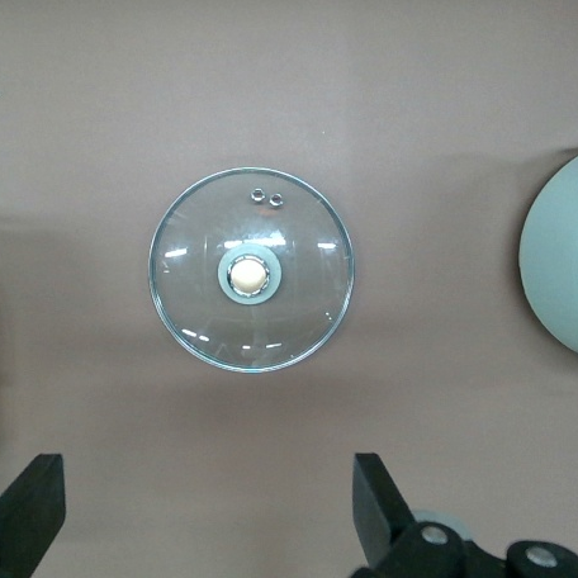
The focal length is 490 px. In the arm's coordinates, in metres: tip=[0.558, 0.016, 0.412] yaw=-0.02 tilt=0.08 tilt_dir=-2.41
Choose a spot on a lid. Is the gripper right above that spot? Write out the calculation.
Lid: at (251, 270)
Spot straight below the gripper: (251, 289)
Offset right in the image ≈ 0.001 m
Offset up in the image ≈ 0.021 m
Image right, in the arm's axes = (cos(yaw), sin(yaw)) = (cos(-0.02), sin(-0.02)) = (1.000, -0.020)
Image up, in the arm's axes = (-sin(yaw), cos(yaw)) = (0.020, 1.000)
Move = offset right × image right + offset up × image up = 0.001 × (1.000, -0.020) + 0.021 × (0.020, 1.000) = (0.001, 0.021) m
Goal = tip + move = (0.558, 0.016) + (0.001, 0.021) = (0.559, 0.037) m
Distance to move = √(0.001² + 0.021²) = 0.021 m
Lined up (within 0.02 m)? 0.021 ≥ 0.02, so no
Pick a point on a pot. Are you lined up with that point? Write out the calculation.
Pot: at (574, 268)
Spot straight below the gripper: (251, 289)
Offset right in the image ≈ 0.300 m
Offset up in the image ≈ 0.028 m
Image right, in the arm's axes = (cos(yaw), sin(yaw)) = (cos(-0.02), sin(-0.02)) = (1.000, -0.020)
Image up, in the arm's axes = (-sin(yaw), cos(yaw)) = (0.020, 1.000)
Move = offset right × image right + offset up × image up = 0.300 × (1.000, -0.020) + 0.028 × (0.020, 1.000) = (0.301, 0.022) m
Goal = tip + move = (0.558, 0.016) + (0.301, 0.022) = (0.859, 0.038) m
Distance to move = √(0.301² + 0.022²) = 0.302 m
Lined up (within 0.02 m)? 0.302 ≥ 0.02, so no
